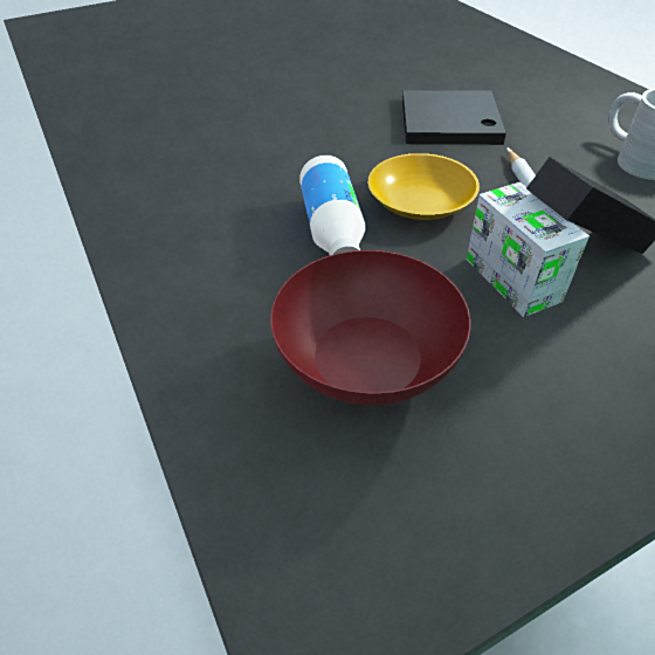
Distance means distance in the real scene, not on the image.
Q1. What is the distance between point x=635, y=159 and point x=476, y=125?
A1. 19.7cm

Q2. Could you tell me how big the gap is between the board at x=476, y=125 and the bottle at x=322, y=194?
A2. 14.3cm

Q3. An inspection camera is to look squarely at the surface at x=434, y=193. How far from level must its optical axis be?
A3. 89°

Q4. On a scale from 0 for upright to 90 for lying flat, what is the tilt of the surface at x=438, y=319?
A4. 38°

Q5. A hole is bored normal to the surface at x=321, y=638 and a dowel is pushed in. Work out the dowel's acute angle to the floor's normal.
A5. 0°

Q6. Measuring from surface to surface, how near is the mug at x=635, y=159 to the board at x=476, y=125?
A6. 12.7cm

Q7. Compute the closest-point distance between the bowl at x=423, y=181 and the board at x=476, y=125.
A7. 7.3cm

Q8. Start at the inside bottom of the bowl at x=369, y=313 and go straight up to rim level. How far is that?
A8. 5.2cm

